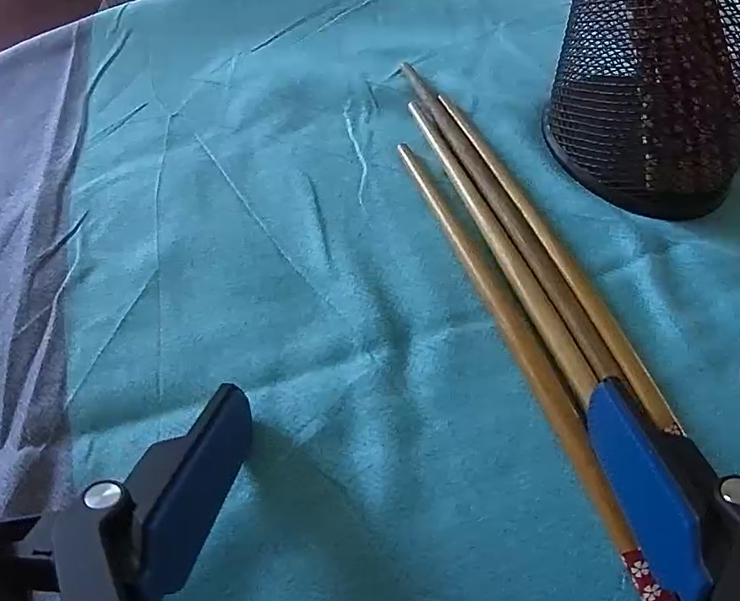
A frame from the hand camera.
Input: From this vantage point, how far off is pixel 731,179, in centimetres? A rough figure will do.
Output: I'd estimate 16 centimetres.
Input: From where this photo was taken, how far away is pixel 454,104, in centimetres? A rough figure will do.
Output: 19 centimetres.
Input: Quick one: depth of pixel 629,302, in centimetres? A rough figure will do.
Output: Roughly 14 centimetres.
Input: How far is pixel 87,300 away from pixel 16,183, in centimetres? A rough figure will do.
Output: Roughly 8 centimetres in a straight line.
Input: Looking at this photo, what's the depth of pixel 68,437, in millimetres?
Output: Pixel 68,437 sits about 124 millimetres away.
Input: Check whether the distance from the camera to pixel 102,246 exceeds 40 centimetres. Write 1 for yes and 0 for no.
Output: 0
